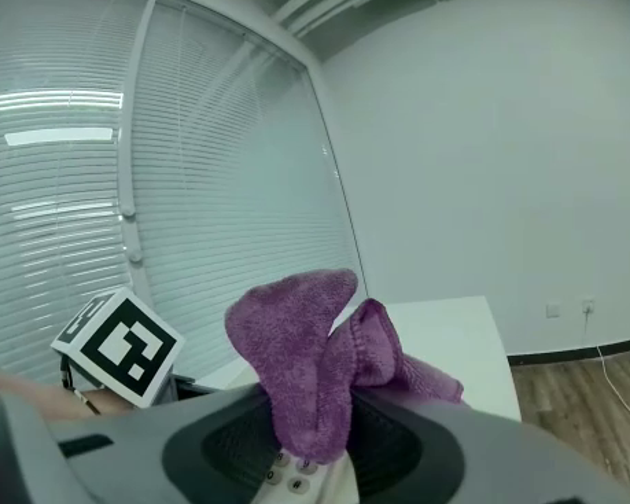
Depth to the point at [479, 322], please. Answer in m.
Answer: about 0.384 meters
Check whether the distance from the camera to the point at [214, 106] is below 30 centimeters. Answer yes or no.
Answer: no
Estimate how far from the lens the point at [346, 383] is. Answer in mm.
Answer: about 77 millimeters
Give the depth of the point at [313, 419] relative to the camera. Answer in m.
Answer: about 0.071 meters
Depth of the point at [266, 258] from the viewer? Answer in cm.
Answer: about 73.5 centimeters
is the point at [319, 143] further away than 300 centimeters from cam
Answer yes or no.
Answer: no
